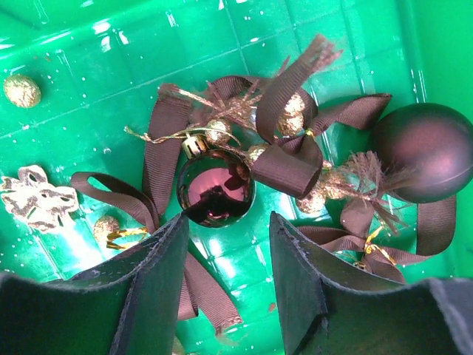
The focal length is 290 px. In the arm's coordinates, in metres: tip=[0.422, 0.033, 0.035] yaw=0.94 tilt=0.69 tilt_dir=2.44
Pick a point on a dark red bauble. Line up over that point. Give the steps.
Dark red bauble: pixel (426, 138)
Where the gripper would land: (229, 219)
Error right in the image ≈ 0.082 m
Error up in the image ≈ 0.044 m
Image right, in the arm's axes = (cos(yaw), sin(yaw)) = (cos(0.94), sin(0.94)) = (0.590, 0.808)
Image up, in the arm's axes = (-sin(yaw), cos(yaw)) = (-0.808, 0.590)
Move = error right · image right + error up · image up = 0.082 · (0.590, 0.808) + 0.044 · (-0.808, 0.590) = (0.013, 0.092) m
Target = tip + move = (0.422, 0.033) + (0.013, 0.092) = (0.435, 0.125) m
Length of the move = √(0.013² + 0.092²) = 0.093 m
Lined up before moving (within 0.02 m)? 0.093 ≥ 0.02, so no
